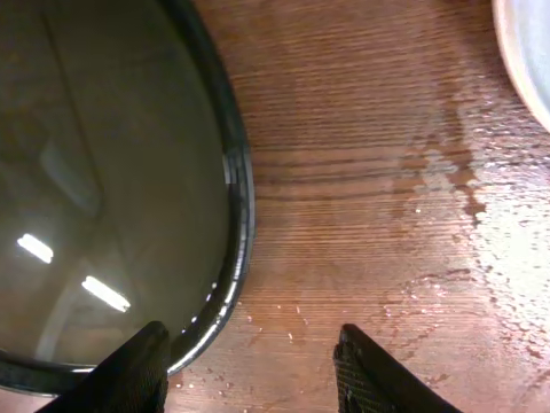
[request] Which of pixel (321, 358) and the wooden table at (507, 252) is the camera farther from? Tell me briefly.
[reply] Farther: pixel (321, 358)
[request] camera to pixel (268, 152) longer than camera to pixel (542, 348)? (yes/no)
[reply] no
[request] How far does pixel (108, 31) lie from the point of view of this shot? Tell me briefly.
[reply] Somewhere near 18.0 cm.
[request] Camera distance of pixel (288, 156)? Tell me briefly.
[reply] Maybe 19.8 cm.
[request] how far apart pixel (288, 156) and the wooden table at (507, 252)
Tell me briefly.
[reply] They're about 13.0 cm apart.
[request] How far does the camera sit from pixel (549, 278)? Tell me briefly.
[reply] It's roughly 21.3 cm from the lens.
